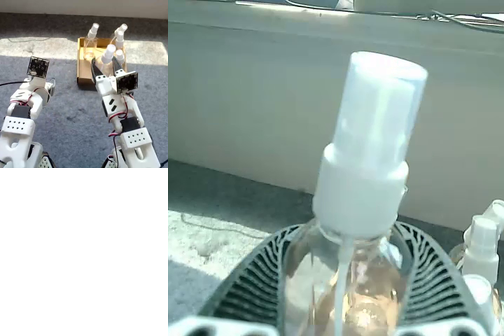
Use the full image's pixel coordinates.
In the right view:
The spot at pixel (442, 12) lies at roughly 12.2 in from the camera.
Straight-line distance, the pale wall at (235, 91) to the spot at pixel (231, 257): 9.9 in.
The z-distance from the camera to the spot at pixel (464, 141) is 15.2 in.
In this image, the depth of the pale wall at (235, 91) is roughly 19.6 in.
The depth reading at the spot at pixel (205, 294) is 12.9 in.
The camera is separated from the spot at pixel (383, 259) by 3.8 in.
